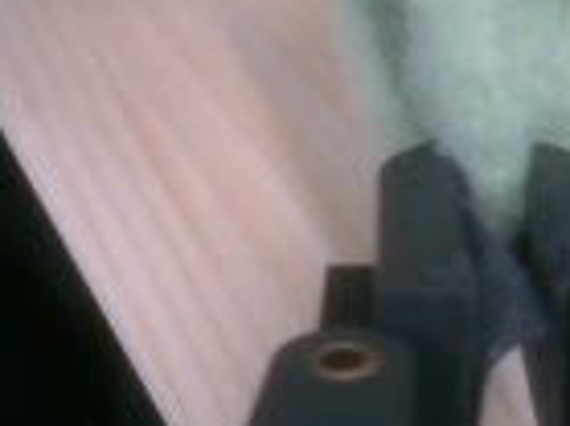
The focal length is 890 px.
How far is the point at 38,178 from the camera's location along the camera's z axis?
13.9cm

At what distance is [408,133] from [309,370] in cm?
3.7

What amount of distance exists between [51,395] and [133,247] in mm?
98

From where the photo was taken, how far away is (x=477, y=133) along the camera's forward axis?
88 mm

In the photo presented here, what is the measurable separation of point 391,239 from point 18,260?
0.542ft

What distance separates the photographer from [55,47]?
0.147 meters

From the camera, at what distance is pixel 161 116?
141 mm

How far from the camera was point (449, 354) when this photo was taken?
72 mm

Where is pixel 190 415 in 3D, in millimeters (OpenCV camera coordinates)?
(-12, 27, 126)

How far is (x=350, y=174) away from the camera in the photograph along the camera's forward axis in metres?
0.135

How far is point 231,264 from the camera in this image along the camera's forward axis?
13.3cm

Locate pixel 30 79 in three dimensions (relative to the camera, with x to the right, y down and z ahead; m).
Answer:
(-0.039, -0.021, 0.146)

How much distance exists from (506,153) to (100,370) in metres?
0.155

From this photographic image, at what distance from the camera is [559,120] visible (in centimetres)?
9.0

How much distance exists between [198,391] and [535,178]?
2.42 inches

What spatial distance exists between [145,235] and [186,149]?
15 mm

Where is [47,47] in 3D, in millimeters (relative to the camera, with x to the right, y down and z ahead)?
(-37, -27, 147)

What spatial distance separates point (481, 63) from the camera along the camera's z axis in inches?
3.56
